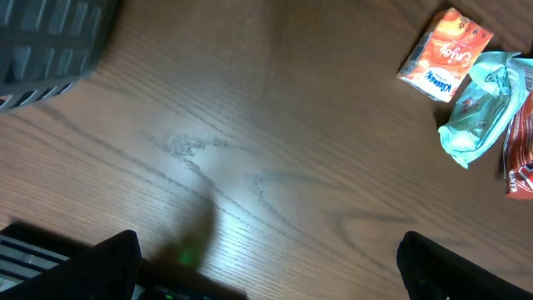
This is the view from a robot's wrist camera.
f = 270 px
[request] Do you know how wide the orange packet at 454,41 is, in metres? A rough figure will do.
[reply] 0.05 metres.
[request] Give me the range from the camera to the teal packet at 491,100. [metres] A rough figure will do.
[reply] 0.27 metres.
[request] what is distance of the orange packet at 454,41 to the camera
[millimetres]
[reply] 253 millimetres.
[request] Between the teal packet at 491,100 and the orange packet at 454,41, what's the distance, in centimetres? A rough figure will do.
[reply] 7 centimetres.
